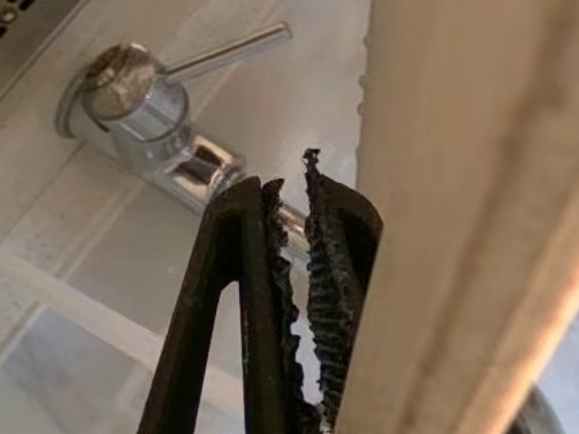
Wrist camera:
the spot at pixel (226, 117) depth beyond the spot at pixel (169, 122): 0.109 meters
distant one of the spot at pixel (294, 125), the spot at pixel (137, 153): the spot at pixel (294, 125)
lens-to-spot at pixel (58, 356) distance: 0.516 meters
depth reading for the spot at pixel (161, 243): 0.535 meters
true distance the spot at pixel (161, 243) to the spot at pixel (114, 417): 0.109 meters
camera depth of the spot at pixel (114, 417): 0.508 meters
range the spot at pixel (137, 153) to the spot at pixel (169, 122): 0.030 meters
